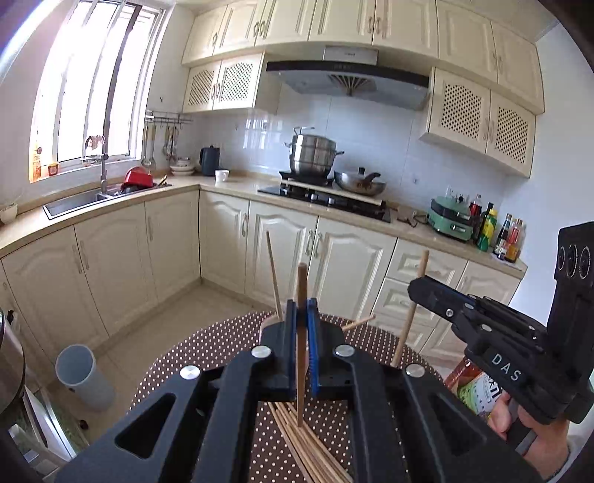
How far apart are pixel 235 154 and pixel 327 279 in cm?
135.7

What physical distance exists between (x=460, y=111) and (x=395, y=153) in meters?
0.583

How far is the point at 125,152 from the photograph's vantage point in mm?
1342

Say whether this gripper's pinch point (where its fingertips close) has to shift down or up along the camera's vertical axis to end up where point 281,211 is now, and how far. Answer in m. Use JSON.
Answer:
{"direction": "up", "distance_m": 0.235}

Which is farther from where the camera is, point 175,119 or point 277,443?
point 175,119

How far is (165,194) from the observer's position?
3.940 ft

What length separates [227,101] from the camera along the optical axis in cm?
143.4

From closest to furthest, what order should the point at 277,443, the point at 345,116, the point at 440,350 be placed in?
the point at 277,443 < the point at 440,350 < the point at 345,116

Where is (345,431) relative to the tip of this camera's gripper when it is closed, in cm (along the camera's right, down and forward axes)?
(7.8, 26.8, 15.2)

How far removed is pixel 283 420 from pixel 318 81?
1.612 m

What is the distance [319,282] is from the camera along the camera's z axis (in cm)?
128.2

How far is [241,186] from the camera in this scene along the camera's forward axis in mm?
1444

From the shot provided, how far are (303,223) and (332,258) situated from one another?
0.238 m

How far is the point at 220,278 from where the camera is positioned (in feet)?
5.418

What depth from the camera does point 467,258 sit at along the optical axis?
944 mm

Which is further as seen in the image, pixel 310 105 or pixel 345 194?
pixel 310 105

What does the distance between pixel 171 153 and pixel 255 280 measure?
1.390 m

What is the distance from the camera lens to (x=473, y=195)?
4.204 ft

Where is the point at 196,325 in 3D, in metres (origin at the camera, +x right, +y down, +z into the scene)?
(-0.669, 0.507, 1.337)

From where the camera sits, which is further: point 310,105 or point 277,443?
point 310,105

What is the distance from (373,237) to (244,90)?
1365 mm

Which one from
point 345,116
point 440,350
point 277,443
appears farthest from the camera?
point 345,116

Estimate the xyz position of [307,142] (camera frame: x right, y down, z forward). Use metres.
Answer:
(0.055, -0.628, 1.259)

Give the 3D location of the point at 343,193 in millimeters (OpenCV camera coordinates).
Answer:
(254, -311, 1240)

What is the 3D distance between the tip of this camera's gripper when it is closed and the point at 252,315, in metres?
0.431

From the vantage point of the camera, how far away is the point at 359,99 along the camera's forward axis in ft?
4.446

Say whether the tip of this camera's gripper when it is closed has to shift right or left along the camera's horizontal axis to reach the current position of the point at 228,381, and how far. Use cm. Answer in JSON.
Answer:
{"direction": "left", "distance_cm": 2.0}
